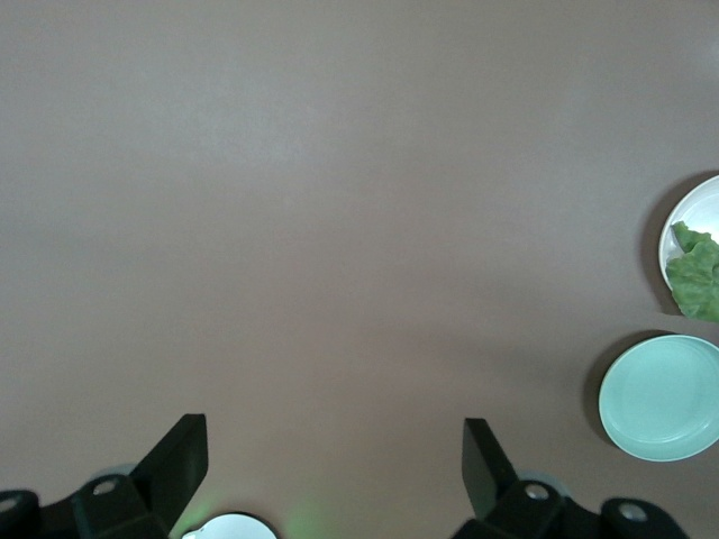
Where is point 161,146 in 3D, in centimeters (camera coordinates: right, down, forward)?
(-27.9, -17.7, 59.9)

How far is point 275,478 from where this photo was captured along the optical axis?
679 mm

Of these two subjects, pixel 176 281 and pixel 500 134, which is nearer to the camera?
pixel 500 134

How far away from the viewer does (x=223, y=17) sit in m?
0.57

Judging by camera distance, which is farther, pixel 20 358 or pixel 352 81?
pixel 20 358

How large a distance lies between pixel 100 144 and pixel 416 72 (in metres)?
0.45

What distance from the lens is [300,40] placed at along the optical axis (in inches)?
22.54

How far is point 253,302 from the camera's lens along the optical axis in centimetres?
63.3

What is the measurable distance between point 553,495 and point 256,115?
58.8 centimetres

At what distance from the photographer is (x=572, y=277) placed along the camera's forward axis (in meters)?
0.62

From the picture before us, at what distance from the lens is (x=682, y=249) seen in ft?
1.97

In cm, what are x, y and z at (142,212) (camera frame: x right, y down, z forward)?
(-31.4, -8.8, 61.5)

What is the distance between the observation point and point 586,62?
0.57 m

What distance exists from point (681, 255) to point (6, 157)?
955 mm

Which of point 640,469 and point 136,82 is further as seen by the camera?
point 640,469

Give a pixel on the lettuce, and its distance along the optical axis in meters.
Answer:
[697,270], 0.591 meters

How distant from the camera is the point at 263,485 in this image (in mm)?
681

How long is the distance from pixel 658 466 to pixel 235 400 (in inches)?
25.82
